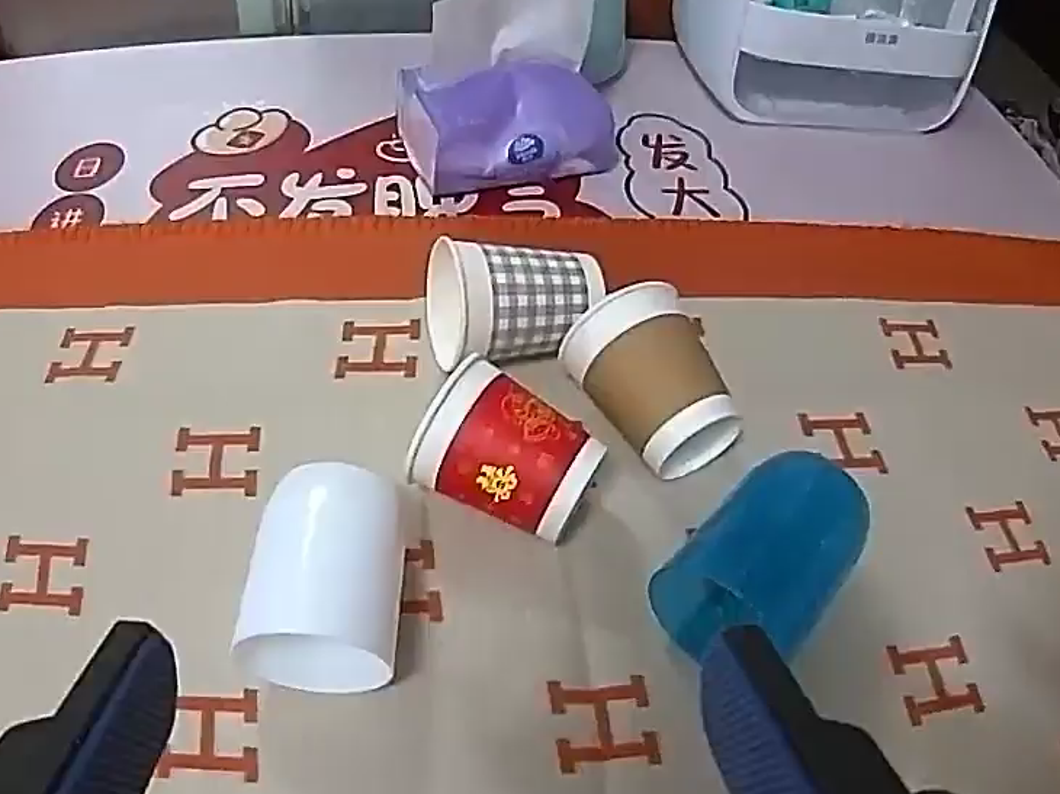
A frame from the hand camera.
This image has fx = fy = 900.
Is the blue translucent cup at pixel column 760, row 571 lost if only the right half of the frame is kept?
no
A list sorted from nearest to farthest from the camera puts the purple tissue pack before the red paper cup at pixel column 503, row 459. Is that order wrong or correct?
wrong
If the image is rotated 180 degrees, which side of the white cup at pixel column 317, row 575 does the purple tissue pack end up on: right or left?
left
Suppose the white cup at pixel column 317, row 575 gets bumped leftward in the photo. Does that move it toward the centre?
no
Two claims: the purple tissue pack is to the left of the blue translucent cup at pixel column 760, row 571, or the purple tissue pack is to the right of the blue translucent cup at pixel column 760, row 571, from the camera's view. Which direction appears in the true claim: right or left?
left
